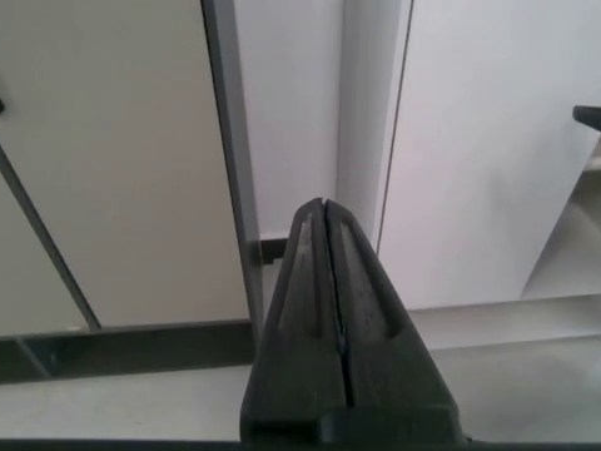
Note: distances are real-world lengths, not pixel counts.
point-to-point distance the spot at pixel (513, 137)–the spot at pixel (496, 263): 17 cm.
the spot at pixel (513, 137) depth (from camera): 38 cm.
distance camera to the spot at pixel (496, 263): 49 cm.
the spot at pixel (173, 378) distance to camera: 57 cm.
the spot at pixel (185, 290) depth from viewpoint: 48 cm.
